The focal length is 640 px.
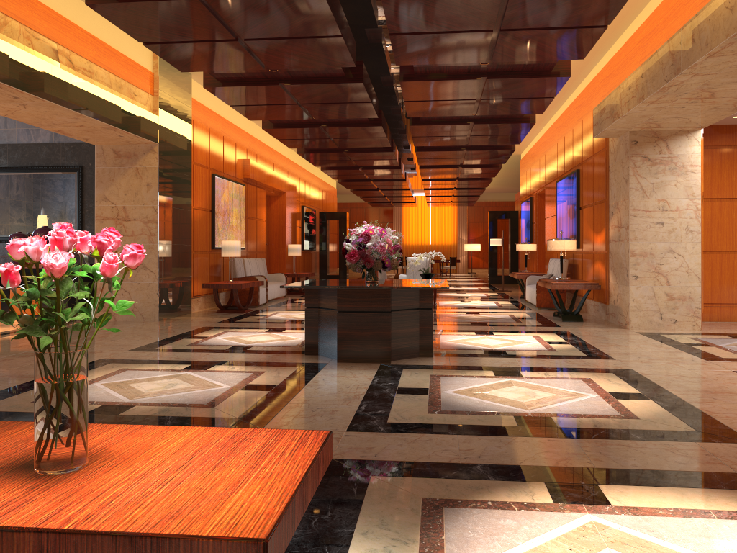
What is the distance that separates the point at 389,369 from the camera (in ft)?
18.9

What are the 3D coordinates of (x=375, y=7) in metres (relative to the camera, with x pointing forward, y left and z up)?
(8.08, -0.09, 3.08)

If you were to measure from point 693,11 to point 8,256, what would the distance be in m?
11.0

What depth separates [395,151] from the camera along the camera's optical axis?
1477cm

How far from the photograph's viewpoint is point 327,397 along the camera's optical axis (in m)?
4.67

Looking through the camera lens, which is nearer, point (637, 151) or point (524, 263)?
point (637, 151)

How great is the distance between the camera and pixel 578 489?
2.85 m

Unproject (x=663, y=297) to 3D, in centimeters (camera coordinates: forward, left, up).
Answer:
(873, -403, -63)

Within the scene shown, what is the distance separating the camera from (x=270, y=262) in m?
17.7

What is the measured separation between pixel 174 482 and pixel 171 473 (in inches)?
2.5

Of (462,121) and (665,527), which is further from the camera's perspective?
(462,121)

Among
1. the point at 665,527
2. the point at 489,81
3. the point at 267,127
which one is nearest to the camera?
the point at 665,527

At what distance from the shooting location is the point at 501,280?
21791 mm

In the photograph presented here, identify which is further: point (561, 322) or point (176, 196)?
point (176, 196)

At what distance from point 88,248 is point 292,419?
266 cm

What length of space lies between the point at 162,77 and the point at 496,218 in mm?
14181

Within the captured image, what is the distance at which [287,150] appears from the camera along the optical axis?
18.7m

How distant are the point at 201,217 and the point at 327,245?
36.1 feet

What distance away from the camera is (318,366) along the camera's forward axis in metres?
5.95

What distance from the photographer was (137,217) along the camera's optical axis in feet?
32.4

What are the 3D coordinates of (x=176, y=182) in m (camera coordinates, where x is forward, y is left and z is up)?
(10.51, 3.16, 1.13)

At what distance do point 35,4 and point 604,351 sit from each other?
7230 millimetres

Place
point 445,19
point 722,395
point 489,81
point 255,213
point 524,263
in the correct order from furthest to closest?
point 524,263, point 255,213, point 489,81, point 445,19, point 722,395
